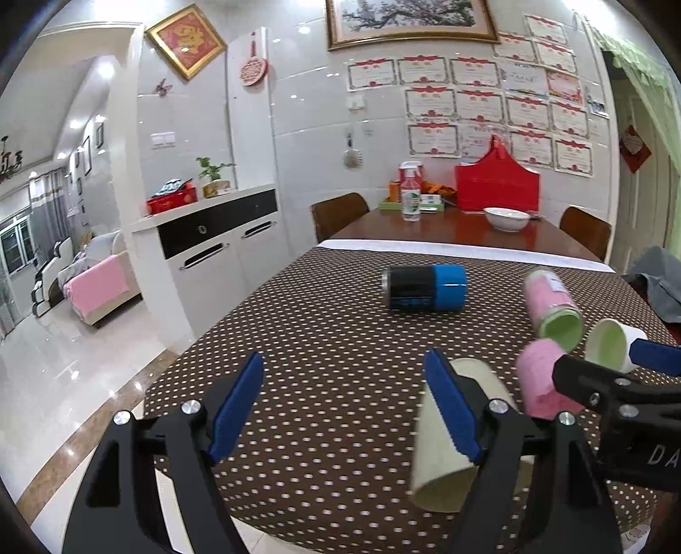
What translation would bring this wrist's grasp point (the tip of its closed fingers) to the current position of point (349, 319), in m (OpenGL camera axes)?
(0.009, -0.013, -0.239)

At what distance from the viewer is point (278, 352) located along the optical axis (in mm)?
319

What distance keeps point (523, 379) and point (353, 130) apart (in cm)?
146.2

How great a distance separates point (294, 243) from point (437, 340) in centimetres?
154.9

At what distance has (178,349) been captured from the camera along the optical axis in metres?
1.305

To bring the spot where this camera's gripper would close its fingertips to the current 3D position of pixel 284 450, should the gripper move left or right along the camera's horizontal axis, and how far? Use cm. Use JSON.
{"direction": "left", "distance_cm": 5.0}

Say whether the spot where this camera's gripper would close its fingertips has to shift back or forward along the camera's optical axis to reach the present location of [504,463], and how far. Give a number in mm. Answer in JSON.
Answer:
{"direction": "back", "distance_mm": 84}

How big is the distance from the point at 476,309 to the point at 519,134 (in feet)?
4.086

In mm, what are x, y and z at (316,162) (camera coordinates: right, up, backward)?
(-162, 741, -1449)

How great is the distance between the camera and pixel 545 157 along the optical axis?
3.102ft

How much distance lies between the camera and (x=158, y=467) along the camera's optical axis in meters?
0.153

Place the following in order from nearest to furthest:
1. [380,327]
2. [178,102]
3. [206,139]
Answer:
[380,327], [178,102], [206,139]

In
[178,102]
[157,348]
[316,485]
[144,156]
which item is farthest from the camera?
[157,348]

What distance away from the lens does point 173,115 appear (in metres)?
1.046

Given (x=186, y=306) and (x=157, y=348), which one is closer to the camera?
(x=186, y=306)

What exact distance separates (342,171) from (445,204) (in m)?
0.618

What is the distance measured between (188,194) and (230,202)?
245mm

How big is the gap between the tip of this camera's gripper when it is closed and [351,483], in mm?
120

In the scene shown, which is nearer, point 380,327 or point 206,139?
point 380,327

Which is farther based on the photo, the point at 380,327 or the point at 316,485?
the point at 380,327

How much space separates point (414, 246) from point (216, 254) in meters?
0.992

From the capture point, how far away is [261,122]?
141.3cm

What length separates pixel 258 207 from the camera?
1.472 m

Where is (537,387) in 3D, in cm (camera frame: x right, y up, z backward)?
(16.5, -8.6, -16.4)

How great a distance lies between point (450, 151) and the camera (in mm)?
1156

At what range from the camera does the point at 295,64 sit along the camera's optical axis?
1180 mm

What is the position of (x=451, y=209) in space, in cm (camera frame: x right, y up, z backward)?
(50.0, 35.3, -109.6)
